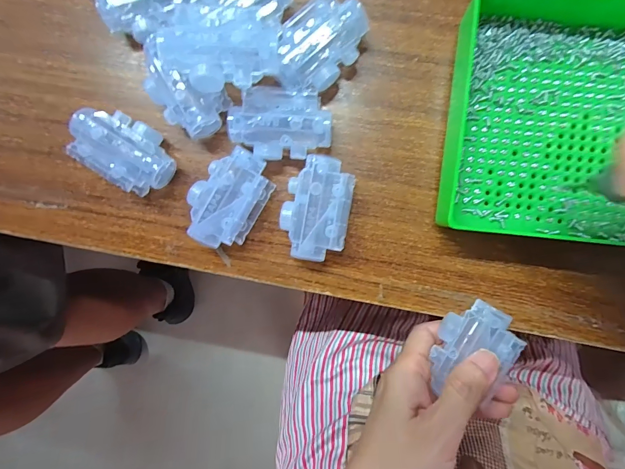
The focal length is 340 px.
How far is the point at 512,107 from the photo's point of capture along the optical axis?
230 mm

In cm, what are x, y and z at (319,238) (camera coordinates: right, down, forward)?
(0.5, 0.3, 22.6)

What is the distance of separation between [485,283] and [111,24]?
0.321m

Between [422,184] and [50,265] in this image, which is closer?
[422,184]

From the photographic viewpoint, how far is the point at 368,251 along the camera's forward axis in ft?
0.821

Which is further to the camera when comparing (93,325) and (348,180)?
(93,325)

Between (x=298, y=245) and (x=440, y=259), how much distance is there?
0.345 feet

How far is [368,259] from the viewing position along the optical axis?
250 millimetres

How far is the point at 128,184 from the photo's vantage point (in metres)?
0.230

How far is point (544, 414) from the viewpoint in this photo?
336mm

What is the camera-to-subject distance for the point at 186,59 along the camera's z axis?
19.8 centimetres

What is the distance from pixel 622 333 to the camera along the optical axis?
0.782 feet

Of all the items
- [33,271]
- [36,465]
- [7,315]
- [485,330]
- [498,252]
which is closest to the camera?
[485,330]

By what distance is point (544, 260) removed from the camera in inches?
9.79

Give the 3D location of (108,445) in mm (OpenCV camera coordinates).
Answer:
(-690, 714, 1150)

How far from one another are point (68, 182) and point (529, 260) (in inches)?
13.66

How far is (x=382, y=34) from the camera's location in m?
0.242

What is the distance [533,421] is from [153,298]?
0.722 meters

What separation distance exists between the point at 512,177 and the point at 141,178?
0.256 meters

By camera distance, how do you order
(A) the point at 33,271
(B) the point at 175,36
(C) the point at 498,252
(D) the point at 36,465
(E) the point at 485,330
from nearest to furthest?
(B) the point at 175,36
(E) the point at 485,330
(C) the point at 498,252
(A) the point at 33,271
(D) the point at 36,465

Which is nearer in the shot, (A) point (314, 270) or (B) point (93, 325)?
(A) point (314, 270)

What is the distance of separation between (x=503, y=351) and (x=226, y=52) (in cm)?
25.3

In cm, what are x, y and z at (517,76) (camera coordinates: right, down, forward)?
(13.8, -10.6, 22.8)
